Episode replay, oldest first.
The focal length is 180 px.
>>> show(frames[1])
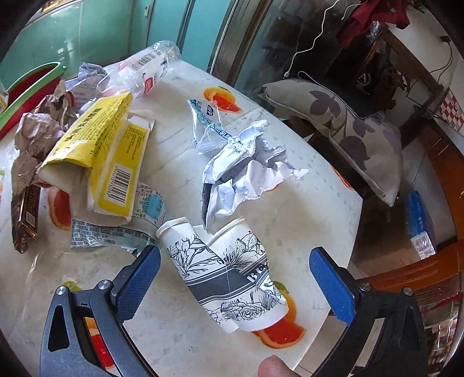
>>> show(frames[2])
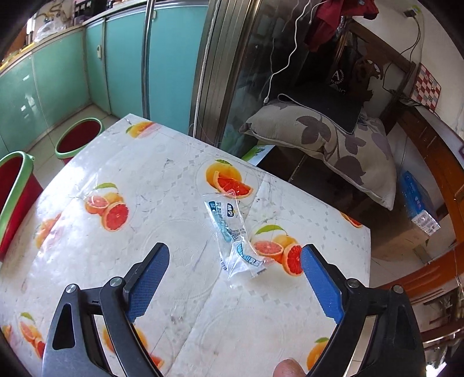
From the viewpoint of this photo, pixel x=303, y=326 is 163 mm away.
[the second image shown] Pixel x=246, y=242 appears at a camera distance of 204 mm.
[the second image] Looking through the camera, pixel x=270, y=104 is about 489 mm away.
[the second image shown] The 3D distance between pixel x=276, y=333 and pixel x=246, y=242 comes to 118 mm.
